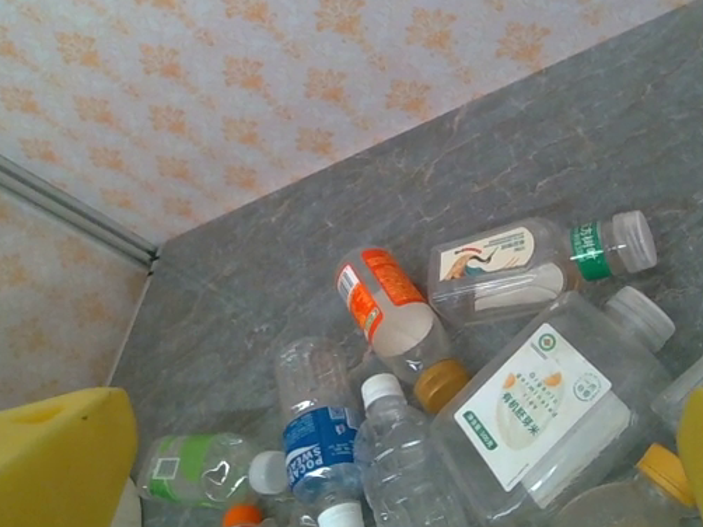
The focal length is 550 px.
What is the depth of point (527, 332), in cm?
35.9
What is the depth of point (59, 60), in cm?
62.7
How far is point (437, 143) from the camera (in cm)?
60.8
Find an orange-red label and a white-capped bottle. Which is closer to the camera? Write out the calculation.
Orange-red label: at (381, 264), depth ~ 47.4 cm
White-capped bottle: at (506, 271), depth ~ 38.8 cm
Comparison: 38.8 < 47.4
Closer: white-capped bottle
